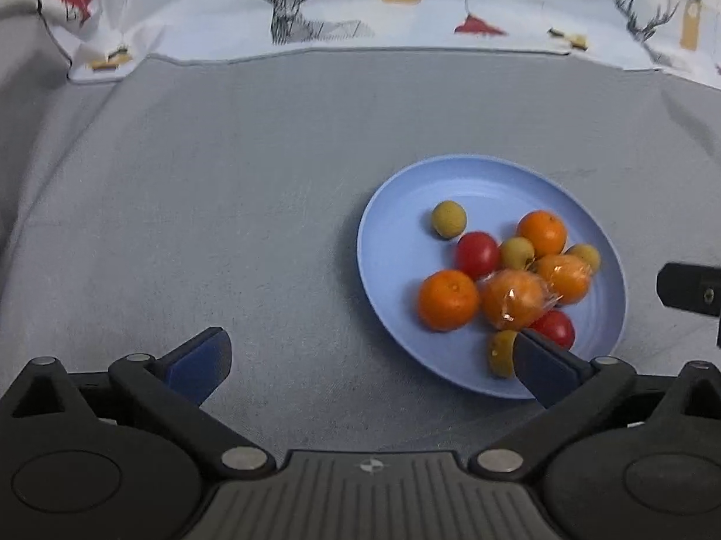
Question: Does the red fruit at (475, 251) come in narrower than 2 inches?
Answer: Yes.

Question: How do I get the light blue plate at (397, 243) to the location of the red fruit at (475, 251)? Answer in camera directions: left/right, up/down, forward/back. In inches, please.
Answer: Right by 2.0 inches; down by 0.2 inches; back by 0.7 inches.

